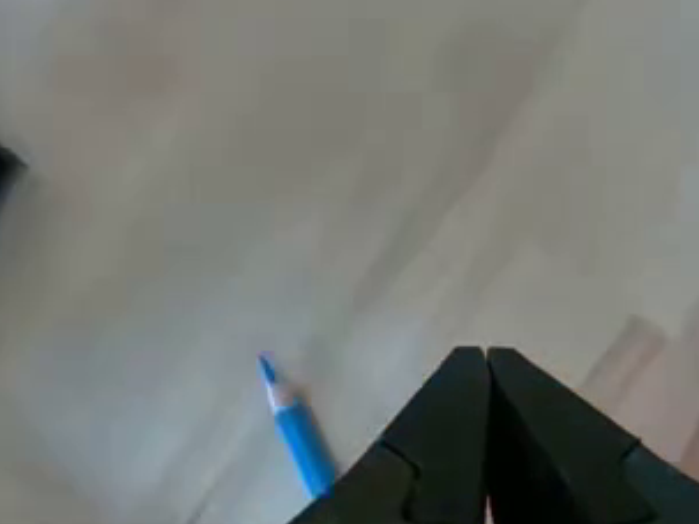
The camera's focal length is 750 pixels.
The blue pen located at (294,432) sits 20.2 cm from the camera.
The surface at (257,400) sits 20.3 cm from the camera.
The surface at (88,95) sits 20.2 cm from the camera.
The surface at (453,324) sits 19.0 cm from the camera.
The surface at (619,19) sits 17.3 cm from the camera.
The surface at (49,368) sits 21.4 cm from the camera.
